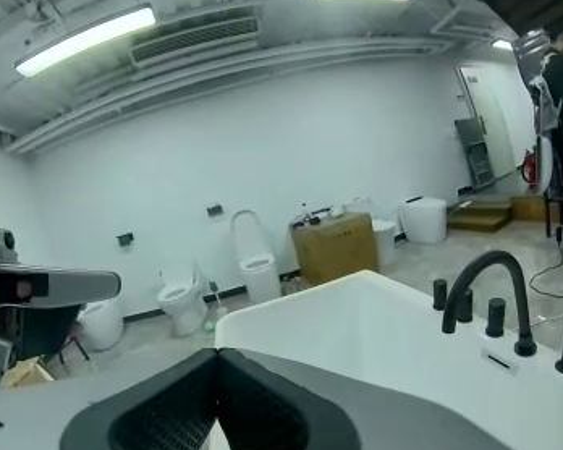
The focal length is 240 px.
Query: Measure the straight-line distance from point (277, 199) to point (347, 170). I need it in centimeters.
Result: around 98.6 cm
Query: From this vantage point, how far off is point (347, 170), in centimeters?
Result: around 317.1 cm
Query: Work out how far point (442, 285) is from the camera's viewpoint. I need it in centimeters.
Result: around 71.6 cm
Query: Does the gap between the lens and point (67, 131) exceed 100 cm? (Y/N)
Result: Y
